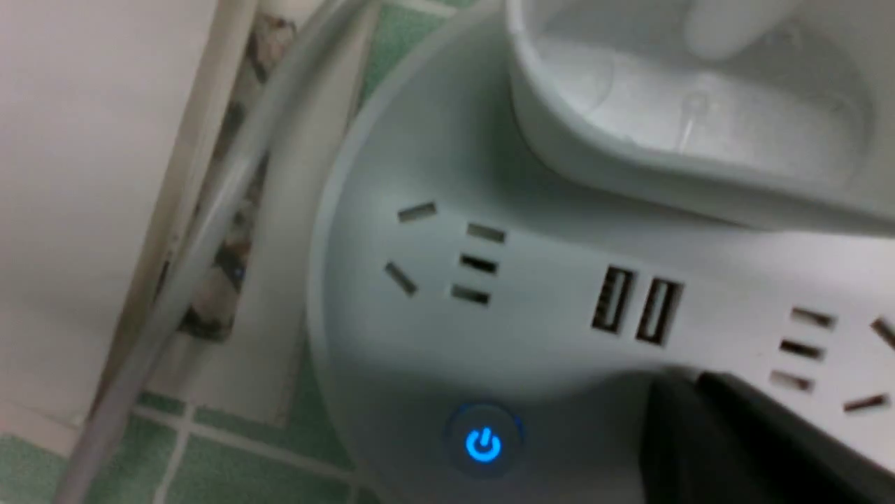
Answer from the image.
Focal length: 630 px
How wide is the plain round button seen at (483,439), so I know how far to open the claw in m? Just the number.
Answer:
0.015
